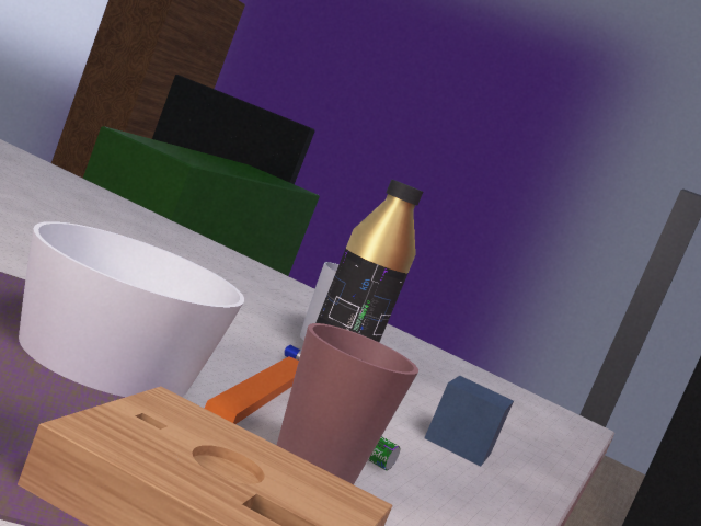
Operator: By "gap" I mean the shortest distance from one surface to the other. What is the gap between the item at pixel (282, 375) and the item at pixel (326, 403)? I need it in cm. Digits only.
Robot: 4.0
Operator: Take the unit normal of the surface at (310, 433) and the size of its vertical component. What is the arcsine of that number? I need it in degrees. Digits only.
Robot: 7
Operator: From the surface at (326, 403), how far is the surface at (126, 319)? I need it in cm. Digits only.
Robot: 12.5
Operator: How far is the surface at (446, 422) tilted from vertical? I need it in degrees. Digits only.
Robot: 0
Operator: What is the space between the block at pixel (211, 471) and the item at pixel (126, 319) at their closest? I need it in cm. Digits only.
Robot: 4.3
